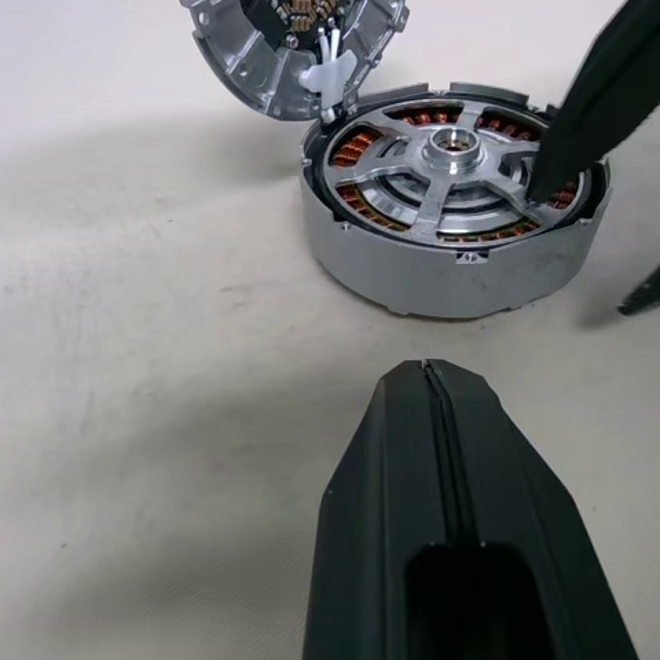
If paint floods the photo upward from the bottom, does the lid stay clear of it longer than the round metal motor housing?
yes
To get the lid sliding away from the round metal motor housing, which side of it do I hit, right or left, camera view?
right
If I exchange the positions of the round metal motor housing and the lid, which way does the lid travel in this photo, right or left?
right
